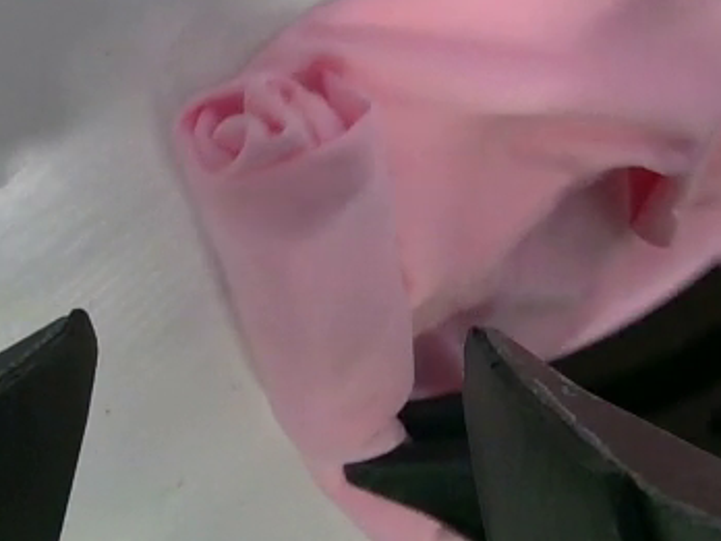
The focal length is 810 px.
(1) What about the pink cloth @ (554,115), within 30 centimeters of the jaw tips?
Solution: yes
